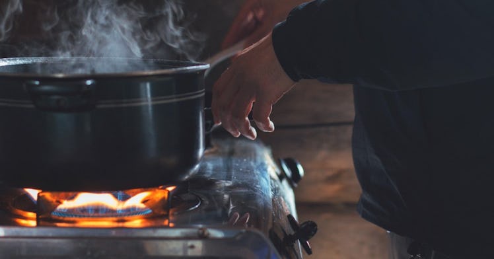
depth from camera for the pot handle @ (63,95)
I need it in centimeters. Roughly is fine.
It's 93 centimeters away.
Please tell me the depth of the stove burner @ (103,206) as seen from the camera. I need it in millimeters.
The camera is 1064 millimeters from the stove burner @ (103,206).
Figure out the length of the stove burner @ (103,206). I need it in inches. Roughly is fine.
Maybe 5 inches.
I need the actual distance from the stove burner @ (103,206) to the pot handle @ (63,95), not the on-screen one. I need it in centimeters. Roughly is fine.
~20 centimeters
